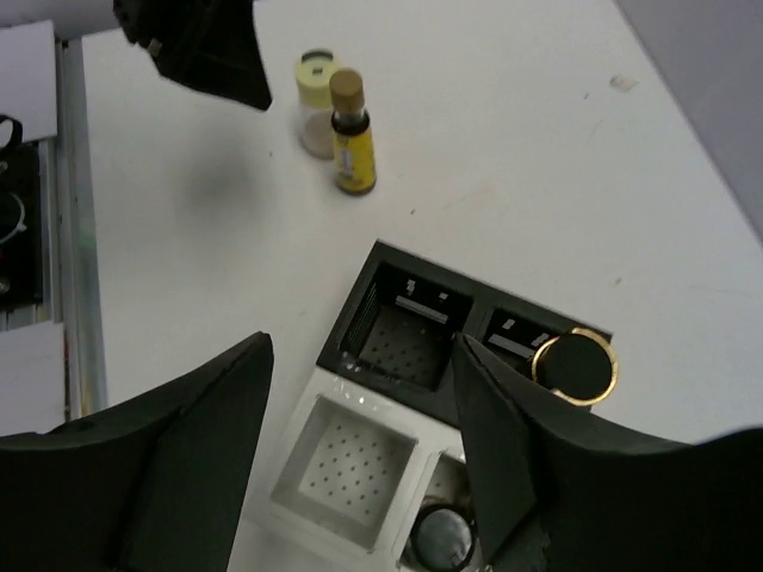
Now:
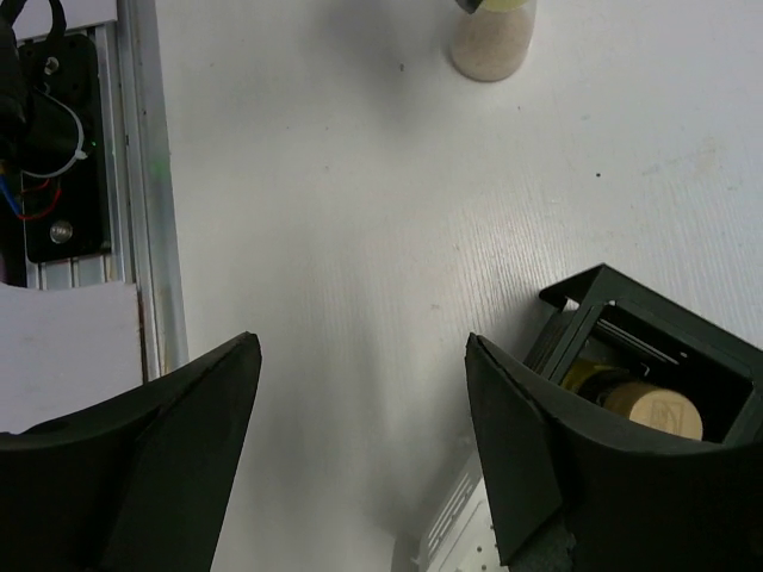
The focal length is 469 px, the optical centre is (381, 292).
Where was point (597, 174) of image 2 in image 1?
[412, 212]
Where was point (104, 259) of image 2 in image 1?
[36, 306]
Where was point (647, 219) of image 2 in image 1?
[449, 238]
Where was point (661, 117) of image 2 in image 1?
[449, 172]
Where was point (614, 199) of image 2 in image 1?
[424, 227]
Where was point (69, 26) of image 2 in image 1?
[23, 141]
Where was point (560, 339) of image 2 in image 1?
[352, 286]
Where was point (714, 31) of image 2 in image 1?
[475, 120]
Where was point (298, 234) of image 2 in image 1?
[197, 273]
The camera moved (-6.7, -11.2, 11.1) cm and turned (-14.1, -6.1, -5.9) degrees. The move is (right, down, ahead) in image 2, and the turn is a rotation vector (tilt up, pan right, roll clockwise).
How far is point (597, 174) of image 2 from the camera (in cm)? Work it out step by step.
Same point in image 1: (412, 212)
Lens distortion: small
With the camera's turn undone = (412, 212) rotated by (14.1, 6.1, 5.9) degrees = (482, 90)
Shift in x = 482 - 597 = -115 px
Pixels from centre = 482 - 381 = 101 px
Depth = (focal length * move right - pixels from centre * move ahead) / shift = (469 * (-6.7) - 101 * 11.1) / (-115) = (-3142.3 - 1121.1) / (-115) = -4263.4 / (-115) = 37.1 cm
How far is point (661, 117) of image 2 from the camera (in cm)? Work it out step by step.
Same point in image 1: (449, 172)
Lens distortion: small
With the camera's turn undone = (449, 172) rotated by (14.1, 6.1, 5.9) degrees = (531, 45)
Shift in x = 531 - 661 = -130 px
Pixels from centre = 531 - 381 = 150 px
Depth = (focal length * move right - pixels from centre * move ahead) / shift = (469 * (-6.7) - 150 * 11.1) / (-130) = (-3142.3 - 1665) / (-130) = -4807.3 / (-130) = 37.0 cm
